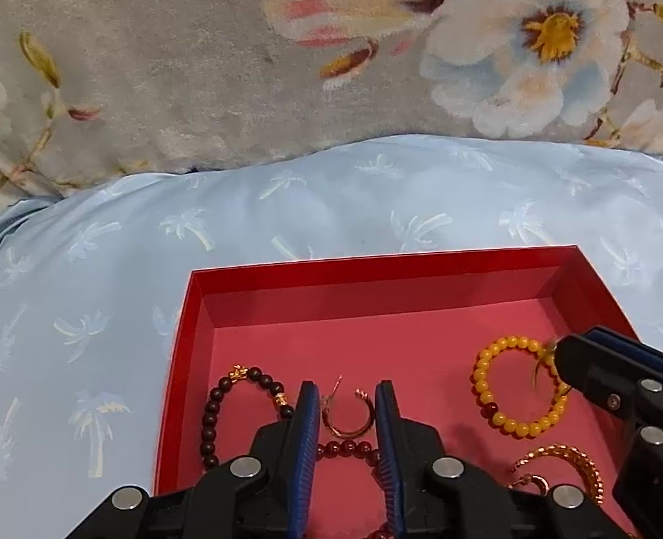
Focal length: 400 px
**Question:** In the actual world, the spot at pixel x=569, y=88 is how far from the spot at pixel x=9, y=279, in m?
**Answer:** About 0.566 m.

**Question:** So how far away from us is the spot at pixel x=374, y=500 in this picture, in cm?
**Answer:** About 16.2 cm.

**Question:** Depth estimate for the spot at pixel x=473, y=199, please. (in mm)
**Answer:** About 287 mm.

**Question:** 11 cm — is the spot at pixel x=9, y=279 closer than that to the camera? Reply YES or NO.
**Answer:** NO.

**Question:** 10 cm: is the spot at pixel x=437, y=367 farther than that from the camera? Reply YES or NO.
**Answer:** YES.

